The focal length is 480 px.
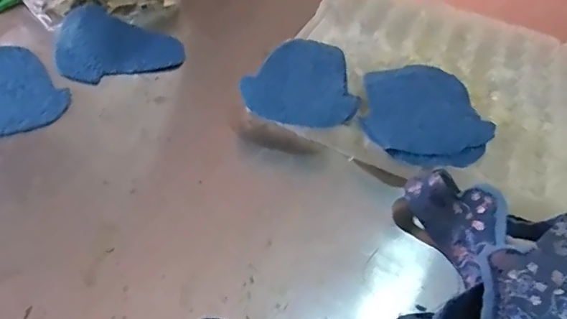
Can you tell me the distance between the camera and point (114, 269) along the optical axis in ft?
1.360

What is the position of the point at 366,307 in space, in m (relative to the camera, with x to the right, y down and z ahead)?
(0.071, 0.127, 0.412)

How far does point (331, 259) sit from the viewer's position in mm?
448

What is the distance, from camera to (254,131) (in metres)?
0.565

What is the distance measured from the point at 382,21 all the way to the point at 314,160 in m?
0.302

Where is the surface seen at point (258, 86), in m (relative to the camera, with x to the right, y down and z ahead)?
(-0.028, -0.081, 0.538)

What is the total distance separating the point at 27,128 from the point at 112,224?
0.542 feet

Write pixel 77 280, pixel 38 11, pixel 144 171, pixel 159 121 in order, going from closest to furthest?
pixel 77 280 < pixel 144 171 < pixel 159 121 < pixel 38 11

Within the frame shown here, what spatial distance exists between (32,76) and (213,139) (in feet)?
0.784

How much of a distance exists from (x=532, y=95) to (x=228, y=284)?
47.5 centimetres

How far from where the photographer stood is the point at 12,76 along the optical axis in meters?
0.572

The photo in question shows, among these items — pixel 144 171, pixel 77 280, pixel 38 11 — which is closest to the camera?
pixel 77 280

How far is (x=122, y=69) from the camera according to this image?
604 millimetres

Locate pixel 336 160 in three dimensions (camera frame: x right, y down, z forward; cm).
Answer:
(5.9, 0.1, 54.0)

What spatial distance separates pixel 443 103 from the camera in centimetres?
55.9

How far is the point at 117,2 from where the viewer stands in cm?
68.1

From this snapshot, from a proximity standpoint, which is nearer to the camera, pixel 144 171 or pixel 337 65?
pixel 144 171

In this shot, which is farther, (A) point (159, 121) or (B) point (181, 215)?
(A) point (159, 121)

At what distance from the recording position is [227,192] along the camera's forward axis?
493 mm

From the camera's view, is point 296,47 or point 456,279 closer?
point 456,279

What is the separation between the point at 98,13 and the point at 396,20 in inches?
16.89

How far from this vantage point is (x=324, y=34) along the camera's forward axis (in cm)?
69.0

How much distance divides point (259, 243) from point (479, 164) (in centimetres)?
26.7
